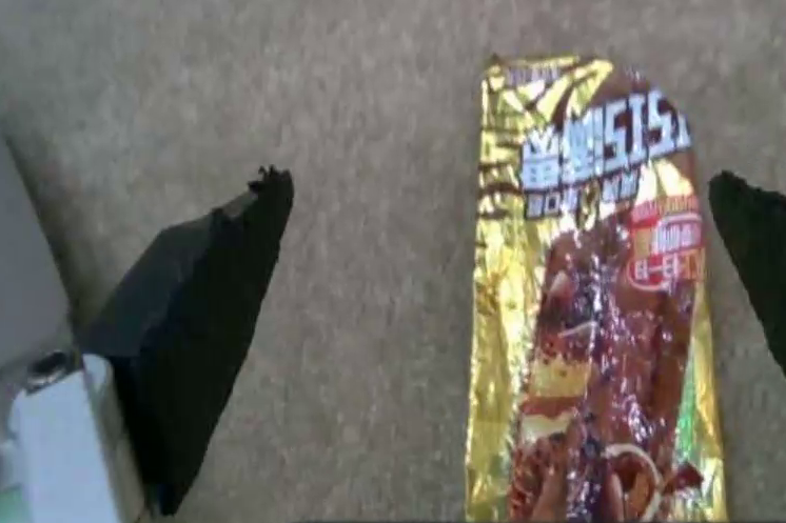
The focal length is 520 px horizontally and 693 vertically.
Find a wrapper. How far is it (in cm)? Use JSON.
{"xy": [597, 315], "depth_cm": 15.7}
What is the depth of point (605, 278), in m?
0.159
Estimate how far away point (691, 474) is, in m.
0.146
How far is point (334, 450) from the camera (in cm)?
17.4
